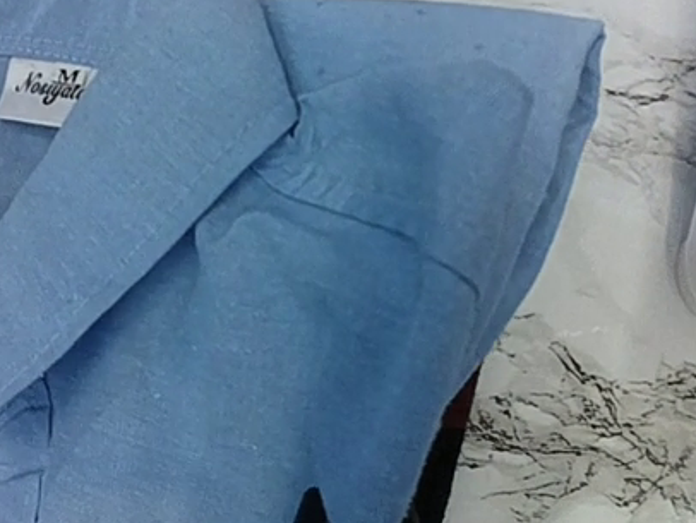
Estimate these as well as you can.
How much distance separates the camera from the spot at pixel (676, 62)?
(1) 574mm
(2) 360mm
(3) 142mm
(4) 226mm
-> (4) 226mm
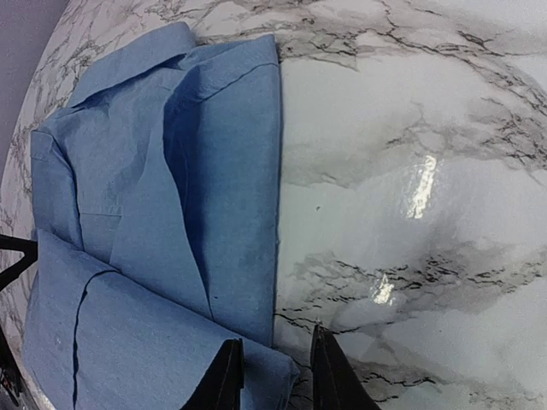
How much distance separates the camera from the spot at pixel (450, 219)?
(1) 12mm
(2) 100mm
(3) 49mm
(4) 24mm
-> (2) 100mm
